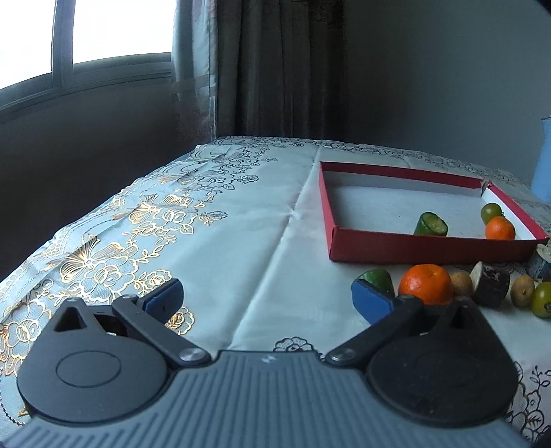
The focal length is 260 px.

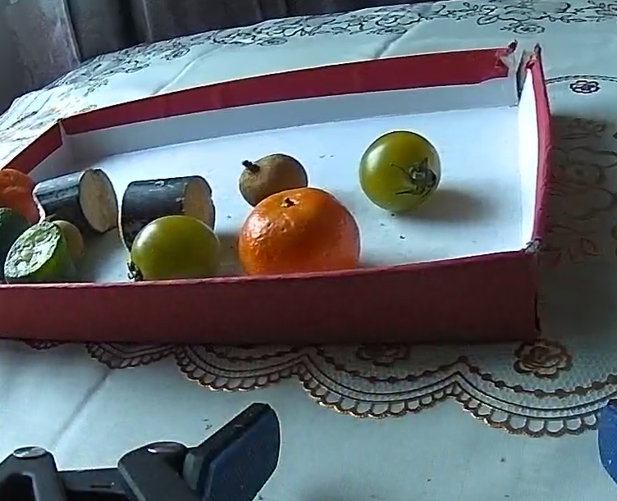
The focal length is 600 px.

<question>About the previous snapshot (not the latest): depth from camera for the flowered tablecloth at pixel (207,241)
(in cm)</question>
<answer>25.1 cm.</answer>
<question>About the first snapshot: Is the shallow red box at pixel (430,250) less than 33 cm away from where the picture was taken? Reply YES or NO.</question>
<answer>YES.</answer>
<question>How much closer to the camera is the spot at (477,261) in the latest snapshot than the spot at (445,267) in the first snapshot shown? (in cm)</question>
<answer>3.5 cm.</answer>
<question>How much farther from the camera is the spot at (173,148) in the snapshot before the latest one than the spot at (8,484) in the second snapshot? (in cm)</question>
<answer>71.0 cm.</answer>
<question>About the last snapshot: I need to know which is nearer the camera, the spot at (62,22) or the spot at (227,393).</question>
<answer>The spot at (227,393).</answer>
